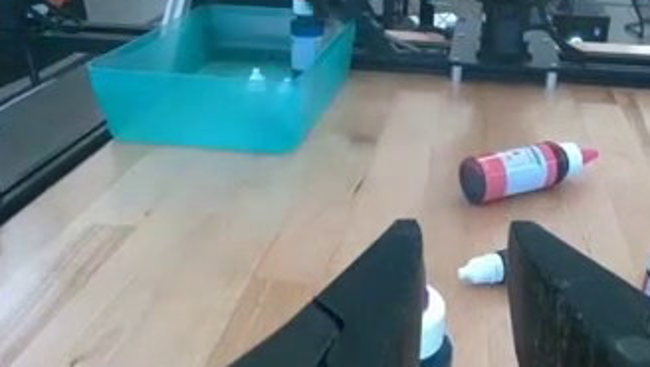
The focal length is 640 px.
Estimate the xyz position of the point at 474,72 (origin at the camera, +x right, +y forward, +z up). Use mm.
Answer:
(171, 715, 126)

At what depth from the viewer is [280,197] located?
19.20 inches

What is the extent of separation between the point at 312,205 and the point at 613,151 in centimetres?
27.7

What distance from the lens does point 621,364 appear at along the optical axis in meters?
0.061

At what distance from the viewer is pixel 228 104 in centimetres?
53.6

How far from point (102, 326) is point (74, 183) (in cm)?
18.3

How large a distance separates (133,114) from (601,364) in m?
0.539

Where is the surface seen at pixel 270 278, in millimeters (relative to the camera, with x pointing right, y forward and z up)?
(-31, 399, -57)

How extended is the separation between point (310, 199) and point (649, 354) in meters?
0.424

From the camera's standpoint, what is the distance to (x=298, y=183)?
1.662ft

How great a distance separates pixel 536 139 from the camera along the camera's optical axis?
571 millimetres

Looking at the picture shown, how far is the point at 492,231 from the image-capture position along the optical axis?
0.438 m

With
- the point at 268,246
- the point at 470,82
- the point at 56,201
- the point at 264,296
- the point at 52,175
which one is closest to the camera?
the point at 264,296

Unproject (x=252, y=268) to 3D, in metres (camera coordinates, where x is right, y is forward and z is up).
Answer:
(-0.043, 0.408, -0.052)

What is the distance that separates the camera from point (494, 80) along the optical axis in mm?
716

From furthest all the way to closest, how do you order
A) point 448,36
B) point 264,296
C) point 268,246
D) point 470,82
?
point 448,36 > point 470,82 > point 268,246 > point 264,296

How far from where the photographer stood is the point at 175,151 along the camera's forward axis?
1.852 ft

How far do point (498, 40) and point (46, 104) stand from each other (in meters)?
2.611

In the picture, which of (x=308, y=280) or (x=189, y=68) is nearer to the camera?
(x=308, y=280)

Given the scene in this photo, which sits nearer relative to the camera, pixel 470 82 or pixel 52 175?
pixel 52 175

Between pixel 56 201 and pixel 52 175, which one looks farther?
pixel 52 175

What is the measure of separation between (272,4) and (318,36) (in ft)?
0.452

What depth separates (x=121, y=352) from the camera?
1.137ft
